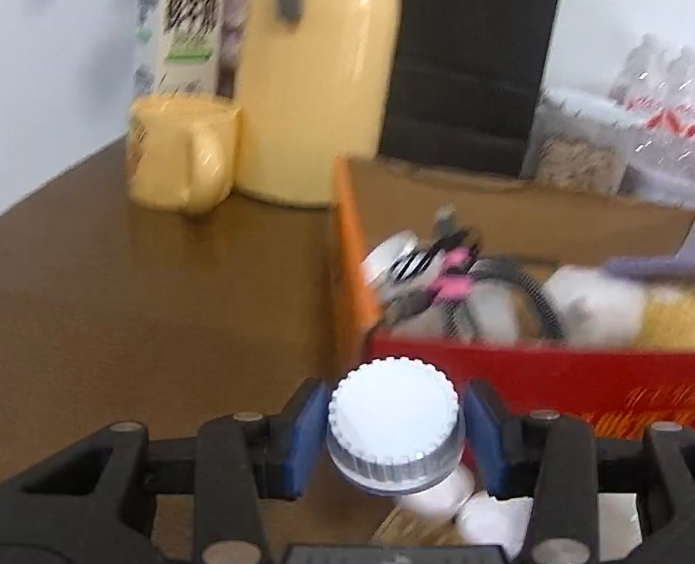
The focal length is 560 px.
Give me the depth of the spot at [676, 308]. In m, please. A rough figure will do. Estimated at 0.29 metres.
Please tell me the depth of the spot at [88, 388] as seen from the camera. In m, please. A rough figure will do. Its depth is about 0.25 metres.
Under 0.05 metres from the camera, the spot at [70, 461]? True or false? false
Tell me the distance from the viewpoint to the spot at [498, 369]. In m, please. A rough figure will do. Roughly 0.21 metres from the viewpoint.
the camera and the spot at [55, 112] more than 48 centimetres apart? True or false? true
